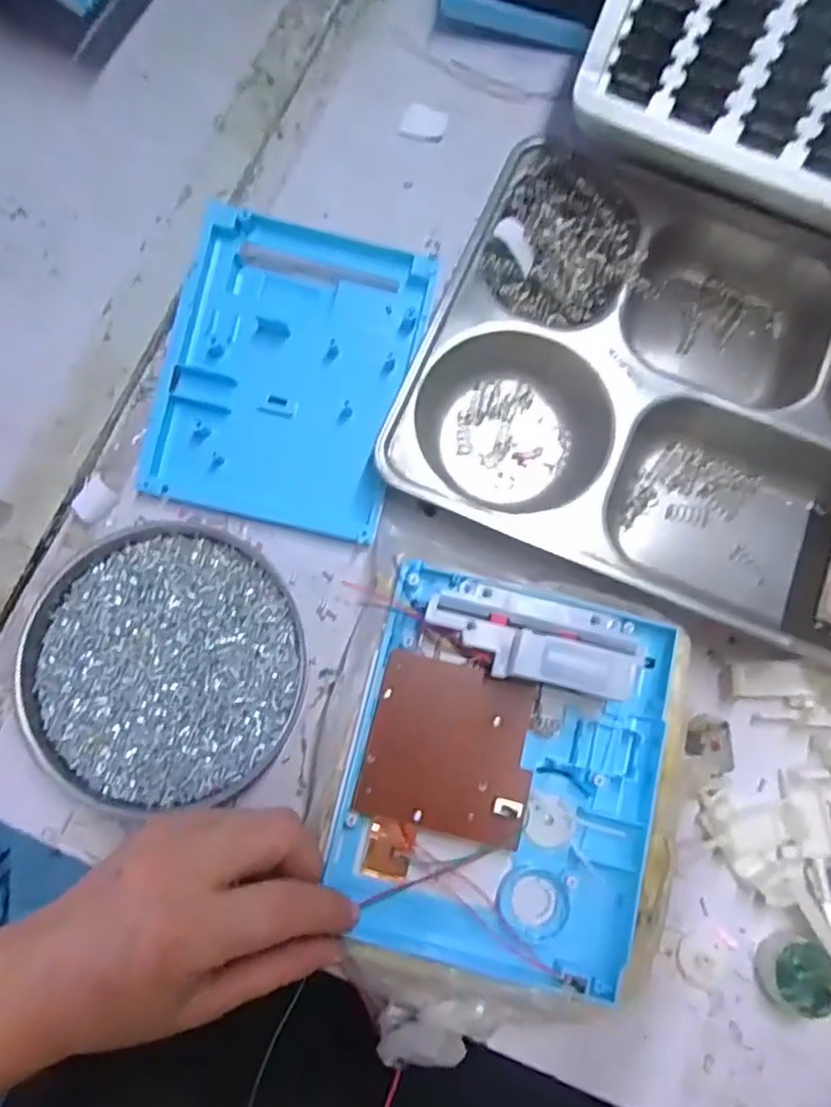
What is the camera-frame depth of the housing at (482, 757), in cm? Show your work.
Opposite edges: (501, 579), (504, 993)
Physical size across the line of sight ≈ 17.9 cm
Size in the image = √((504 − 501)² + (993 − 579)²) = 414 px
Focal length ≈ 690 px
Distance from the camera = focal length × physical size / size in the image = 690 × 17.9 / 414 = 29.8 cm
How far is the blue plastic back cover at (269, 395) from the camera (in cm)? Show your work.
Opposite edges: (323, 230), (250, 520)
Physical size across the line of sight ≈ 16.0 cm
Size in the image = √((323 − 250)² + (520 − 230)²) = 299 px
Distance from the camera = focal length × physical size / size in the image = 690 × 16.0 / 299 = 36.9 cm
